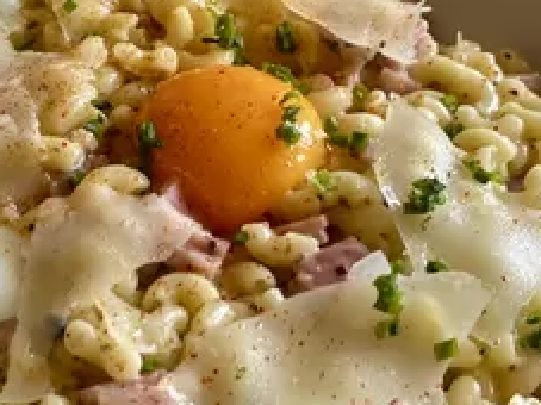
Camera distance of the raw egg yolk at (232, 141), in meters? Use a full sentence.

Along the camera's viewing axis, the raw egg yolk at (232, 141) is 0.401 meters out.

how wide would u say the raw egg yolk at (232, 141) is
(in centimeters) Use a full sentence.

The raw egg yolk at (232, 141) is roughly 3.8 centimeters across.

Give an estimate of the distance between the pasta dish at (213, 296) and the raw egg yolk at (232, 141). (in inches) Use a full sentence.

The vector from the pasta dish at (213, 296) to the raw egg yolk at (232, 141) has a length of 1.4 inches.

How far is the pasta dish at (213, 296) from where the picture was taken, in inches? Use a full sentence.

In this image, the depth of the pasta dish at (213, 296) is roughly 15.0 inches.

